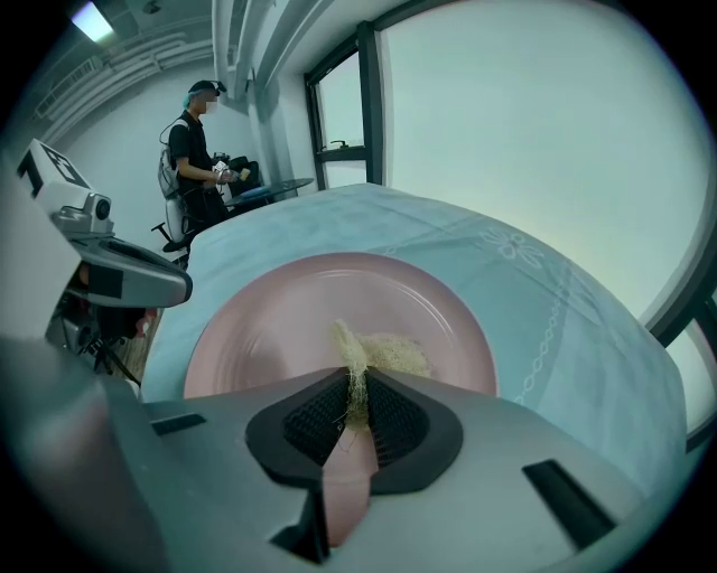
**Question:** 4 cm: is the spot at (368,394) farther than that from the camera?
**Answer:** Yes.

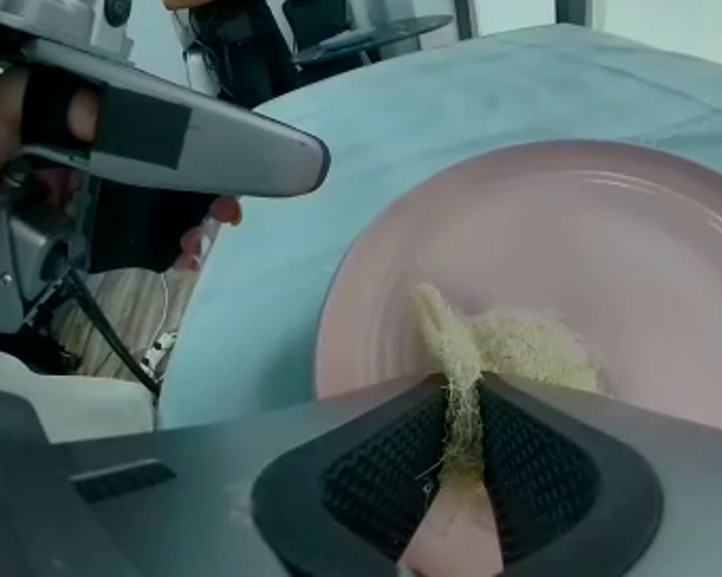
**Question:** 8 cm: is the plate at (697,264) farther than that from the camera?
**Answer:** Yes.

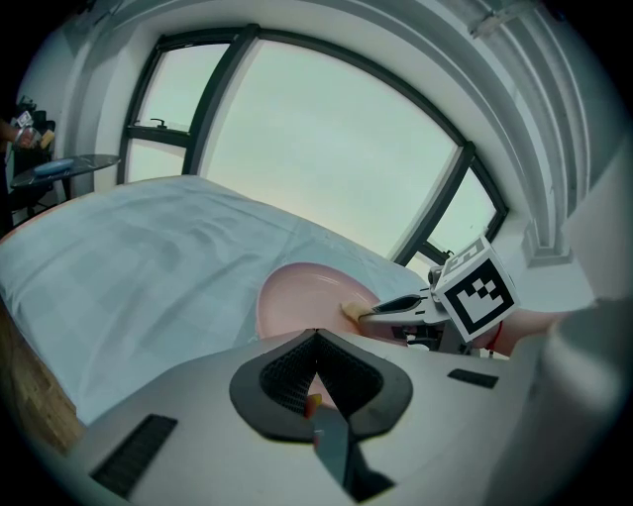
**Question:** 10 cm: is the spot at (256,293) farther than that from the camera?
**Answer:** Yes.

